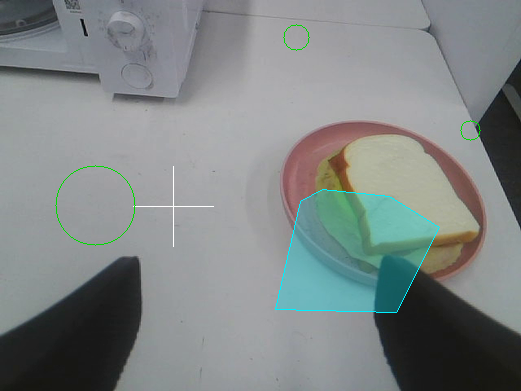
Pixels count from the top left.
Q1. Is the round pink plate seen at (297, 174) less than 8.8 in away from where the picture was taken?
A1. No

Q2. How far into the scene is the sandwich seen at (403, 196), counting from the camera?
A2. 15.4 in

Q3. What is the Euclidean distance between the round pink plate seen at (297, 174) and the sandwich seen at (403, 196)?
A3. 4.5 in

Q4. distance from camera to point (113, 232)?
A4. 15.9 in

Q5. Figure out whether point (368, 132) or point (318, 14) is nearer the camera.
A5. Point (368, 132)

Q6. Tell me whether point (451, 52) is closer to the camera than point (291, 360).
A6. No

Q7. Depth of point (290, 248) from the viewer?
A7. 15.9 in

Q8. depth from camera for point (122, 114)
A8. 20.1 in

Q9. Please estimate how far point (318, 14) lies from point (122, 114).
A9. 15.3 in

